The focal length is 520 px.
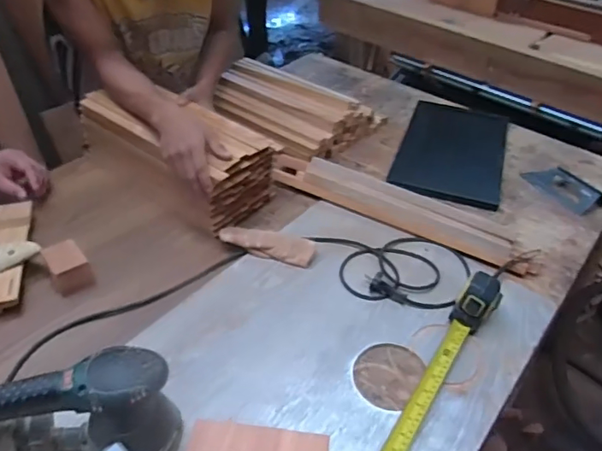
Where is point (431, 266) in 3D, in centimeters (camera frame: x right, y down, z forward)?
(23.4, 7.3, 92.8)

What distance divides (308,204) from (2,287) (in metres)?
0.550

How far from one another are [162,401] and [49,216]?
53.4cm

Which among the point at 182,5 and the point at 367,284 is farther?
the point at 182,5

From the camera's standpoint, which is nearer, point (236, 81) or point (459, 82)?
point (236, 81)

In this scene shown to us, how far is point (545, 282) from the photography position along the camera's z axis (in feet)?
2.989

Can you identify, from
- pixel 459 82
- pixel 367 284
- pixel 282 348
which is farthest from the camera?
pixel 459 82

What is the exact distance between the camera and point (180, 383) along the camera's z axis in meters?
0.731

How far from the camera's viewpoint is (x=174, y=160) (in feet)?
2.915

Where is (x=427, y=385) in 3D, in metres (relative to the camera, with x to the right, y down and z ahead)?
(0.179, 0.227, 0.732)

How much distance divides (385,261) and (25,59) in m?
1.622

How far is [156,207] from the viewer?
1.024 meters

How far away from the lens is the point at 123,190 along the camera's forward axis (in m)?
1.066

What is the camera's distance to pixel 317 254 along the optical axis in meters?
0.938

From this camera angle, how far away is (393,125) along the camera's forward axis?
134.0 centimetres

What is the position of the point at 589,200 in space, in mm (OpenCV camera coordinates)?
(605, -53, 1067)

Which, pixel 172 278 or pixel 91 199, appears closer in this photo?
pixel 172 278

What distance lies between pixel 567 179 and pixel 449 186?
0.848 ft

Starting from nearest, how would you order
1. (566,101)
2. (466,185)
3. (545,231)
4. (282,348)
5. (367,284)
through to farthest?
(282,348) < (367,284) < (545,231) < (466,185) < (566,101)

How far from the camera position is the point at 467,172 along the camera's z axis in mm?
1157

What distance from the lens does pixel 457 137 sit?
124.1 cm

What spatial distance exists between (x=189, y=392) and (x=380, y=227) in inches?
18.84

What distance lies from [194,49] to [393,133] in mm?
509
